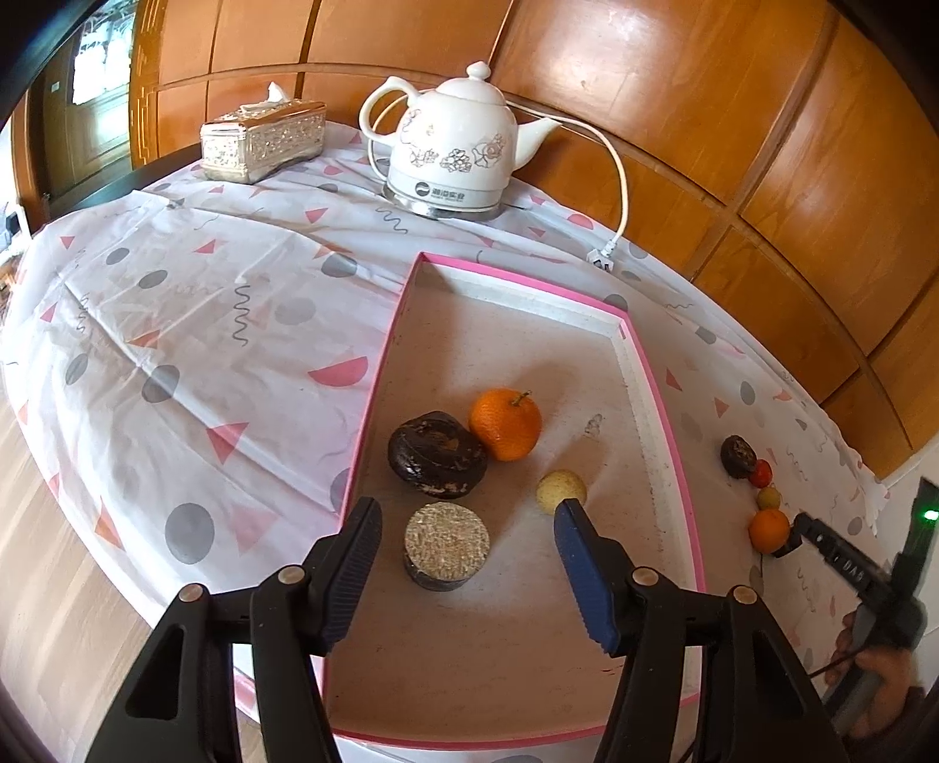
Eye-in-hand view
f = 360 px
the location of the white teapot at (458, 144) relative to the orange at (503, 417), in camera left/right, up/down, forward/back: 27 mm left, 280 mm up and 127 mm forward
For horizontal centring in the image, the tissue box at (246, 144) has to move to the right.
toward the orange at (503, 417), the camera-relative depth direction for the tissue box at (246, 144): closer
Moving the tissue box at (246, 144) over to the dark brown fruit at (435, 454) requires a horizontal shift in the frame to the right.
the white teapot is the destination; in depth from the camera, the pink-rimmed tray at (490, 663) goes farther
The vertical direction in the picture that takes the tissue box at (246, 144) to the pink-rimmed tray at (490, 663) is down.
Judged by distance to the camera, the dark brown fruit at (435, 454) versus the white teapot is closer.
